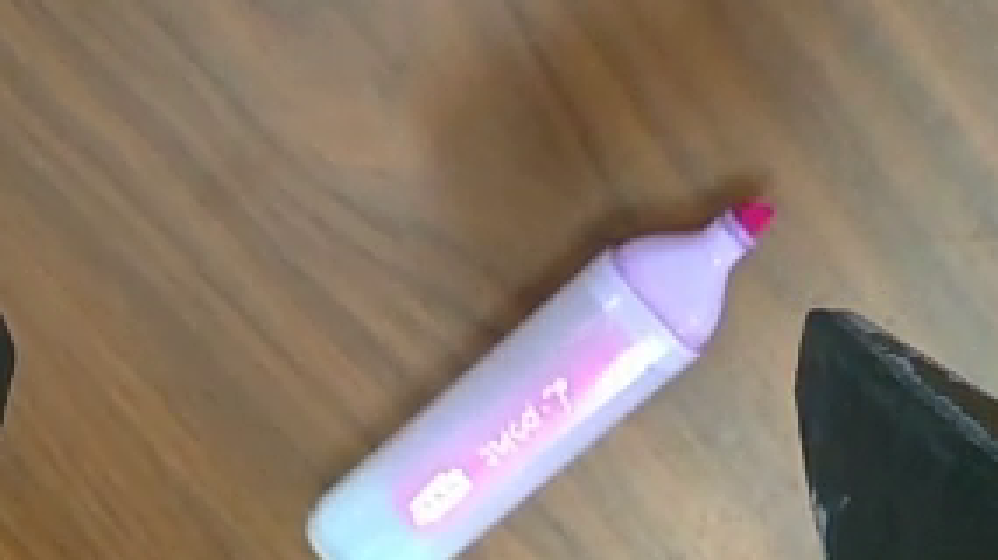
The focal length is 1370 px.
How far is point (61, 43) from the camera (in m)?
0.257
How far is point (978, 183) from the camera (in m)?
0.226
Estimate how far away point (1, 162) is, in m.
0.264
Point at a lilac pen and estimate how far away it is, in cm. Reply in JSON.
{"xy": [632, 316], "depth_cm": 23.0}
